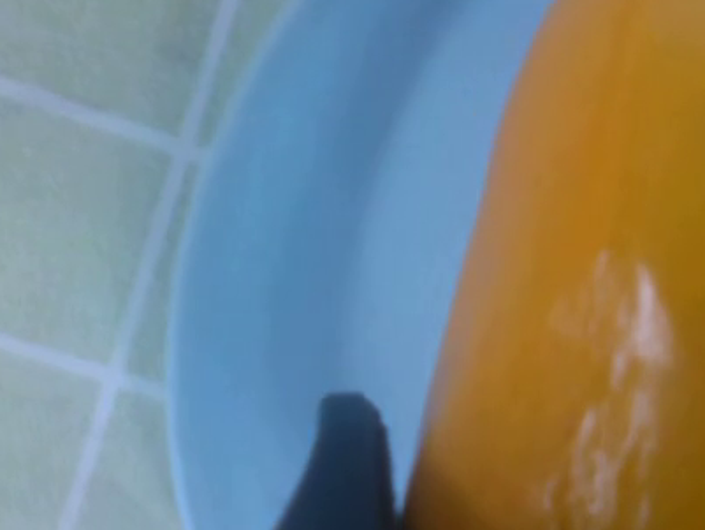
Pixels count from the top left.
### Tell me how far into the scene the blue plate @ x=315, y=187 sits, measured from the camera. Answer in inches. No need to be exact. Return JSON.
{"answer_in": 7}

### How far away from the viewer does point x=394, y=110 sit in inches? No need to be exact. Return JSON.
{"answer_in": 7}

### distance camera point x=203, y=488
Answer in inches. No need to be exact. Return JSON.
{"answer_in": 7}

### From where this photo was taken, how far away is point x=203, y=168 in inches? No need to be exact. Return JSON.
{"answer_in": 7}

### Let me know the depth of point x=143, y=106. Answer in inches. No need to be exact. Return JSON.
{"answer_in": 7}

### I'd like the distance from the camera to point x=106, y=141. Answer in inches. No need to be exact. Return JSON.
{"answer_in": 7}

### So how far away from us is point x=21, y=265 in this picture in inches? No need to be exact. Return JSON.
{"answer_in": 7}

